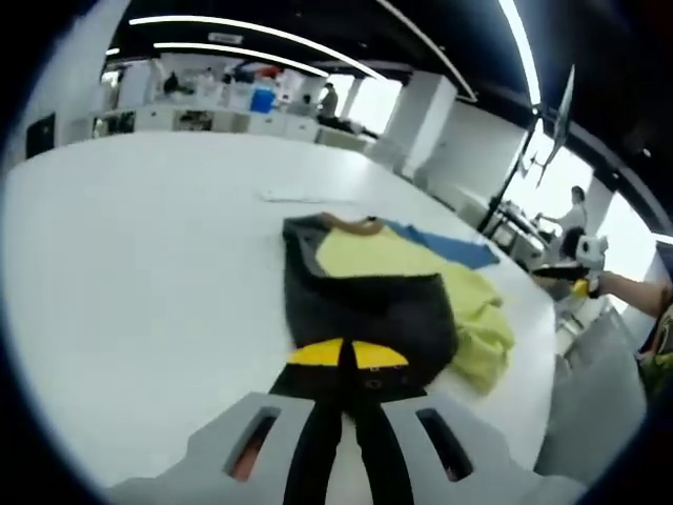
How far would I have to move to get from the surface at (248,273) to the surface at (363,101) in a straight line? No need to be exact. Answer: 230 in
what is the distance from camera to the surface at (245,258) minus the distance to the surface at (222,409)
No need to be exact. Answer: 5 in
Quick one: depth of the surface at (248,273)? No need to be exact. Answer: 9 in
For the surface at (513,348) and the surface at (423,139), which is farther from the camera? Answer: the surface at (423,139)
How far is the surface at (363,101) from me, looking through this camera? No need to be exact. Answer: 187 in
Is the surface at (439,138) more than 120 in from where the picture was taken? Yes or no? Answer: yes
